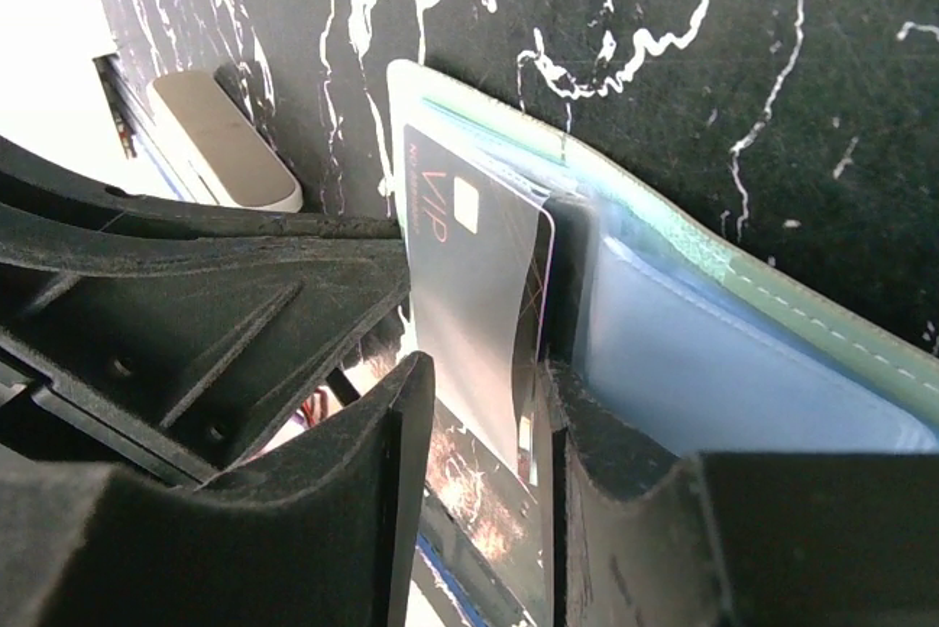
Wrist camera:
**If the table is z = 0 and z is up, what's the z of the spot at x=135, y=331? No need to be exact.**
0.08m.

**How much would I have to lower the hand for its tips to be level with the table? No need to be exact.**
0.02m.

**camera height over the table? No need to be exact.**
0.09m.

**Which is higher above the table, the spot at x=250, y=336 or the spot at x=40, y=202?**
The spot at x=40, y=202.

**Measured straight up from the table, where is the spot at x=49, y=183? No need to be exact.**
0.08m.

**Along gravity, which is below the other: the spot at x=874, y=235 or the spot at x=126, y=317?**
The spot at x=874, y=235.

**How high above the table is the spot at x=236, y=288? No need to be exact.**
0.05m.

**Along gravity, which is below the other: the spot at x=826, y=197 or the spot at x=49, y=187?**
The spot at x=826, y=197.

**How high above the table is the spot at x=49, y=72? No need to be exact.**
0.04m.

